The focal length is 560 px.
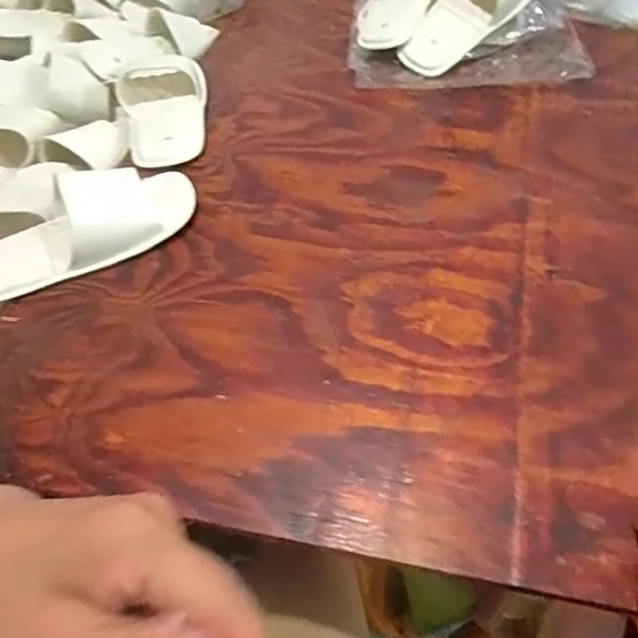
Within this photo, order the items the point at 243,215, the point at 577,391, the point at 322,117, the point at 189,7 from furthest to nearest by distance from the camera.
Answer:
1. the point at 189,7
2. the point at 322,117
3. the point at 243,215
4. the point at 577,391

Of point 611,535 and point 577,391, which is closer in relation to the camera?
point 611,535

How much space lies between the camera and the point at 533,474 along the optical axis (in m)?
0.374

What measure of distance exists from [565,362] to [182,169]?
437mm

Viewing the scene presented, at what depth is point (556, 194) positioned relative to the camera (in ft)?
1.740

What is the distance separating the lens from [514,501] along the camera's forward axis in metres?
0.366

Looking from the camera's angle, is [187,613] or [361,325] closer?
[187,613]

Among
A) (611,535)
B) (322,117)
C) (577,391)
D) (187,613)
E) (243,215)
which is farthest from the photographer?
(322,117)

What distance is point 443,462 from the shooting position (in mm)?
388

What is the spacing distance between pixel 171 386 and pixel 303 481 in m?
0.132

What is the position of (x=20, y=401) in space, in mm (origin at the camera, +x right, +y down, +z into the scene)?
(-227, 62, 454)

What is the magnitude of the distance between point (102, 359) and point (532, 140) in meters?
0.484

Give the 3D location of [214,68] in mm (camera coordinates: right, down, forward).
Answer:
(-141, -342, 747)

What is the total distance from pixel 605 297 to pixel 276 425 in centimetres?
29.2

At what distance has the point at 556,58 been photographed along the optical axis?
0.663 metres

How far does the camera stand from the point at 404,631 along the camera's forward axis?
2.891ft

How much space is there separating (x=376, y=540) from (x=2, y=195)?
526mm

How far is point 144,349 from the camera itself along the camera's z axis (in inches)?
18.56

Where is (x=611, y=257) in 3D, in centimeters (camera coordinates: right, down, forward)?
(26.5, -5.6, 47.8)

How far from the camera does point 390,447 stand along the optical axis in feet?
1.307

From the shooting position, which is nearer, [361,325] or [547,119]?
[361,325]

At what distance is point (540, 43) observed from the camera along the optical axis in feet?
2.246

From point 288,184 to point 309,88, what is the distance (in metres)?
0.177
